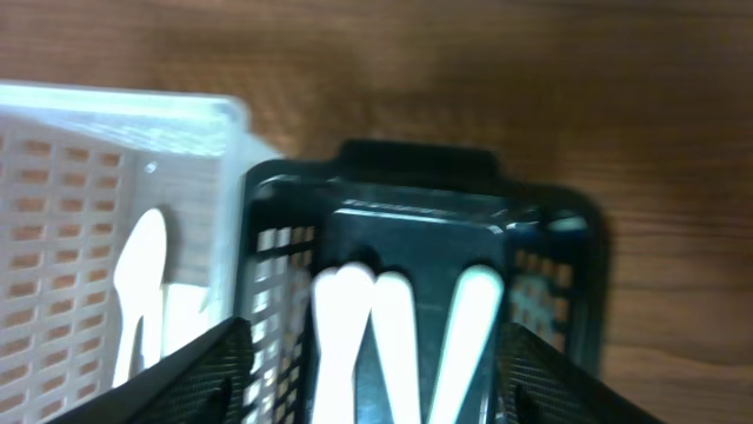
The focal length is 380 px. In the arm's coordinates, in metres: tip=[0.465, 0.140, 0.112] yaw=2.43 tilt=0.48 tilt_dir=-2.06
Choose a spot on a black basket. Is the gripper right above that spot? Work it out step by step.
Black basket: pixel (435, 222)
Spot straight below the gripper: (398, 284)
Error right in the image ≈ 0.020 m
Error up in the image ≈ 0.033 m
Image right, in the arm's axes = (cos(yaw), sin(yaw)) = (cos(2.43), sin(2.43)) = (-0.757, 0.653)
Image up, in the arm's axes = (-sin(yaw), cos(yaw)) = (-0.653, -0.757)
Move = error right × image right + error up × image up = 0.020 × (-0.757, 0.653) + 0.033 × (-0.653, -0.757) = (-0.037, -0.012) m
New position = tip + move = (0.465, 0.140) + (-0.037, -0.012) = (0.428, 0.128) m
Distance to move = √((-0.037)² + (-0.012)²) = 0.039 m
Lined up (within 0.02 m)? 0.039 ≥ 0.02, so no
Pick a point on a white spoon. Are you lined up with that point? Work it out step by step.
White spoon: pixel (479, 287)
Spot straight below the gripper: (398, 284)
Error right in the image ≈ 0.042 m
Error up in the image ≈ -0.001 m
Image right, in the arm's axes = (cos(yaw), sin(yaw)) = (cos(2.43), sin(2.43)) = (-0.757, 0.653)
Image up, in the arm's axes = (-sin(yaw), cos(yaw)) = (-0.653, -0.757)
Move = error right × image right + error up × image up = 0.042 × (-0.757, 0.653) + (-0.001) × (-0.653, -0.757) = (-0.031, 0.028) m
New position = tip + move = (0.465, 0.140) + (-0.031, 0.028) = (0.434, 0.168) m
Distance to move = √((-0.031)² + 0.028²) = 0.042 m
Lined up (within 0.02 m)? 0.042 ≥ 0.02, so no
